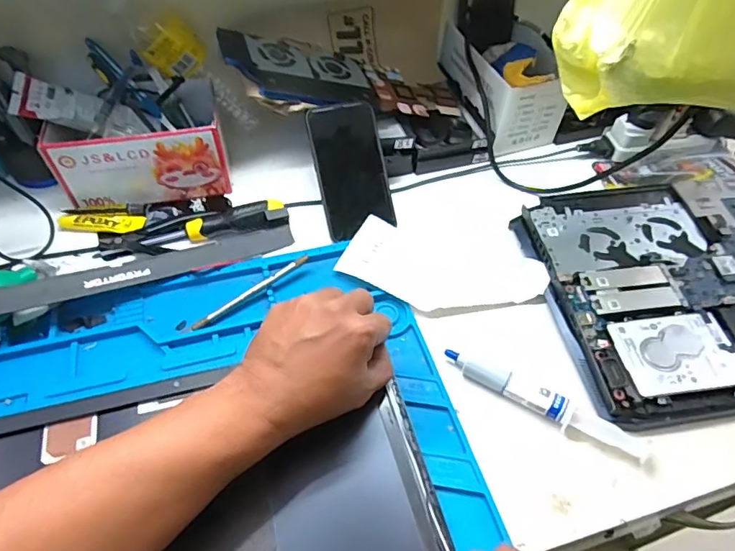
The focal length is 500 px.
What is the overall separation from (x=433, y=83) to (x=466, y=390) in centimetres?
42.5

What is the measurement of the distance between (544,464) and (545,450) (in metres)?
0.011

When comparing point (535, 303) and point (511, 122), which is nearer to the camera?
point (535, 303)

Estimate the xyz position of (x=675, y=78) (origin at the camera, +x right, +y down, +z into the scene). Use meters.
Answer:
(0.207, -0.133, 0.341)

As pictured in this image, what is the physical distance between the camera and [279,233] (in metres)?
0.543

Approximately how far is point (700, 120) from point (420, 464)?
0.559 meters

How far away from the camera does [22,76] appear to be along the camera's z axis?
498mm

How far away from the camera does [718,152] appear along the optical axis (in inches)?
25.86

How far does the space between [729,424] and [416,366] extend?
0.852 ft

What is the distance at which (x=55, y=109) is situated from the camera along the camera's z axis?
498 mm

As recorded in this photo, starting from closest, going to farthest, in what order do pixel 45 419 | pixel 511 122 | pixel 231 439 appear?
pixel 231 439 → pixel 45 419 → pixel 511 122

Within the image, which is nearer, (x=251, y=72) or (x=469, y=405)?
(x=469, y=405)

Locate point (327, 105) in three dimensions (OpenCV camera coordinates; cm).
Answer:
(-4.4, -18.6, 54.3)

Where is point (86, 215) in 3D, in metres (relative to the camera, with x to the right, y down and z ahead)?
(-0.308, -0.066, 0.538)

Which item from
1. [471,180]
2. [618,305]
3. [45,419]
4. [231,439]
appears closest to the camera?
[231,439]

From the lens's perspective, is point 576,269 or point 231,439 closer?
point 231,439

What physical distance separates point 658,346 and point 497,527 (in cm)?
21.4

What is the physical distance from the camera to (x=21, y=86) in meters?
0.495

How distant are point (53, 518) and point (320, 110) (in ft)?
1.417

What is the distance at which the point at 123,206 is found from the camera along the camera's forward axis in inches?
21.91

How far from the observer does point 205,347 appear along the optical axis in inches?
17.82

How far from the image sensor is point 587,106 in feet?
1.264

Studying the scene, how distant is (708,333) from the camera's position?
0.450 m
